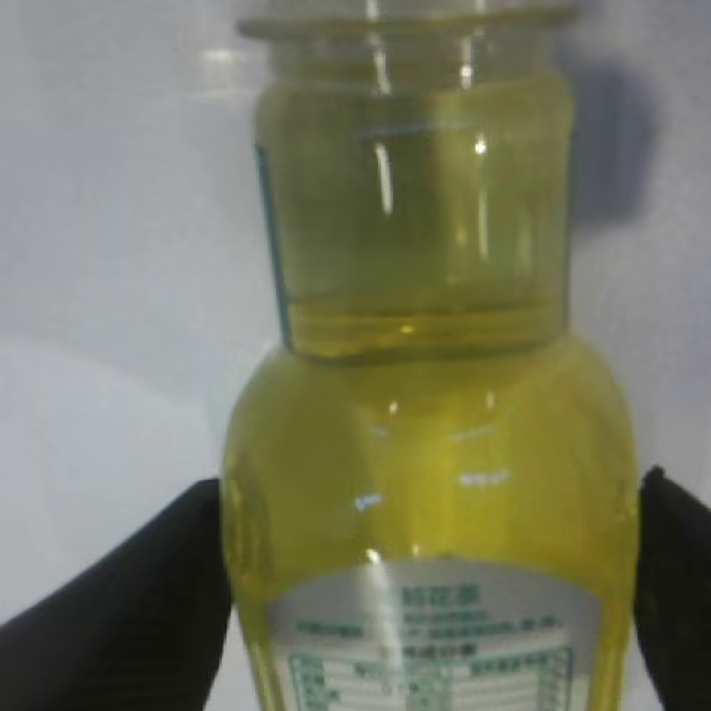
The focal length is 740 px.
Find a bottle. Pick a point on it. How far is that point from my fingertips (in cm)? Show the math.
Where the fingertips would meet: pixel (433, 529), depth ~ 12.0 cm
Bottle: pixel (399, 584), depth ~ 8.9 cm
Forward = object depth - fingertip depth = 8.9 - 12.0 = -3.1 cm
Right of the fingertips ~ -0.5 cm
Down from the fingertips ~ -0.2 cm
Straight-line distance = sqrt(forward**2 + right**2 + down**2) = sqrt((-3.1)**2 + (-0.5)**2 + (-0.2)**2) = 3.1 cm
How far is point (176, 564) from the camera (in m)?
0.095
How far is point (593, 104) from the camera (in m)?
0.122
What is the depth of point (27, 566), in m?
0.174
